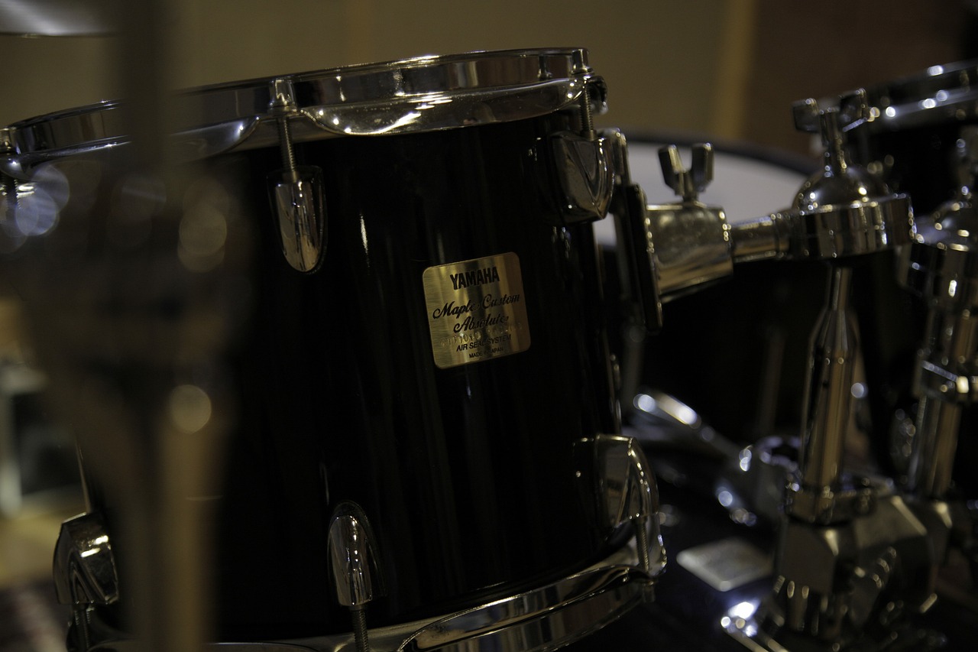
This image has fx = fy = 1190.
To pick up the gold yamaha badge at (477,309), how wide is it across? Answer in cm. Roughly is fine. Around 5 centimetres, I'd say.
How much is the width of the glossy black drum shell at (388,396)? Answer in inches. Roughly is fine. Just about 9 inches.
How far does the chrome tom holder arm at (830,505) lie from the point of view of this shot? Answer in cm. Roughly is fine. I'd estimate 63 centimetres.
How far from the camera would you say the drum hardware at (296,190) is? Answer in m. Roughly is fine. Around 0.47 metres.
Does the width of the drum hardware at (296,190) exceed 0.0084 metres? yep
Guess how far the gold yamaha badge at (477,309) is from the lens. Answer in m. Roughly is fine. Looks like 0.50 metres.
